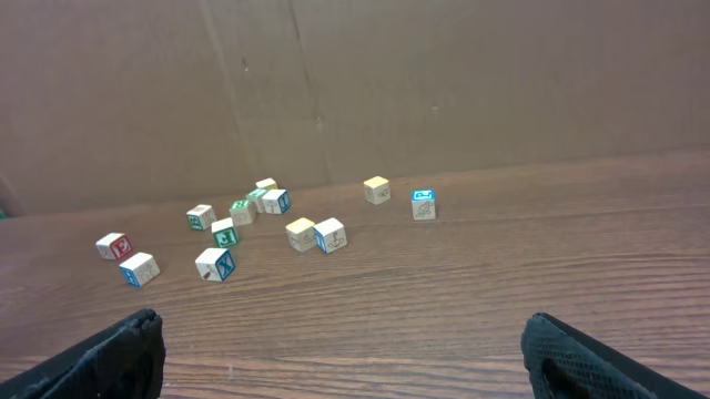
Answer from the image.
For the next grasp on the small letter cube seen at (423,195), shift left or shift right?
=> Going by the photo, right.
State whether the whitish cube seen at (331,238) appears left or right of the gripper.
=> Left, no doubt.
Along the approach vector, what's the offset from the TCP to the small letter cube seen at (423,195)? (Unit: centimeters)
=> Something like 36.9 centimetres.
